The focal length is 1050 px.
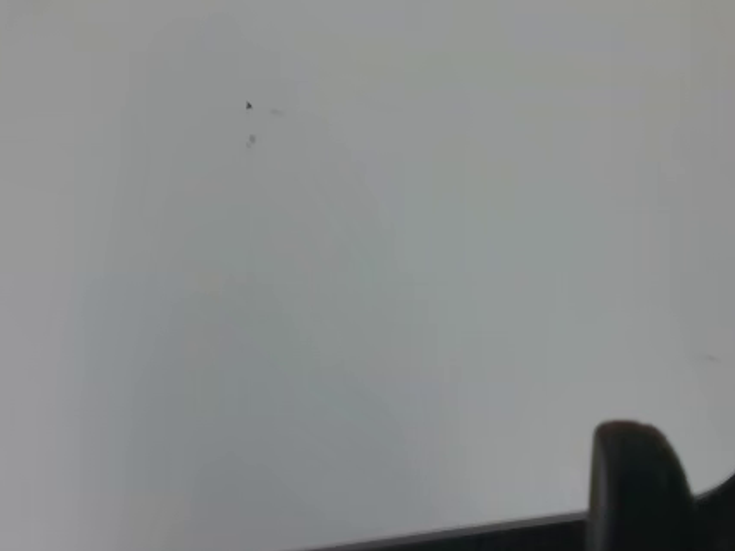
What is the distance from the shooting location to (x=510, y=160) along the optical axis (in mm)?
531

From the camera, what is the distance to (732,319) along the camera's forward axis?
48.8 centimetres

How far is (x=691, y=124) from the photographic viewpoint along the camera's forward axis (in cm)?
53.4

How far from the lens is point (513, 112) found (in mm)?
542

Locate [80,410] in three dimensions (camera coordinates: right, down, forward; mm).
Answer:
(-130, 61, 489)

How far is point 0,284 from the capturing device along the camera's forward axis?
518mm

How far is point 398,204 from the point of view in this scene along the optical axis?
0.524 meters

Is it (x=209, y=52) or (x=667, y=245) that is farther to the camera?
(x=209, y=52)

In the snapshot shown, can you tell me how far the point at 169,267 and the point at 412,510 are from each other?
166mm

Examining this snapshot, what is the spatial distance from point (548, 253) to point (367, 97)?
12.9 centimetres

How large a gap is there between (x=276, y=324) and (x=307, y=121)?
0.114 m

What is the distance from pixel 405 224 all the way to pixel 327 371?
0.276 feet

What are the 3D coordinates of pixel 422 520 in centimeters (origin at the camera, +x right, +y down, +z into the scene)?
(2.4, 10.6, 45.8)

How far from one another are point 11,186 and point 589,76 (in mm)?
301

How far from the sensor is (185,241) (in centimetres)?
52.2

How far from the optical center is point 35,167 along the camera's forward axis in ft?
1.787

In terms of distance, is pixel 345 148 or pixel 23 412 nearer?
pixel 23 412

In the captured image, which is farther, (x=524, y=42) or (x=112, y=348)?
(x=524, y=42)

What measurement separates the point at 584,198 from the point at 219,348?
7.57 inches

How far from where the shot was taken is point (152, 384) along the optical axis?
49.2 cm

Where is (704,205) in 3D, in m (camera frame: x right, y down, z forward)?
(0.166, -0.034, 0.514)
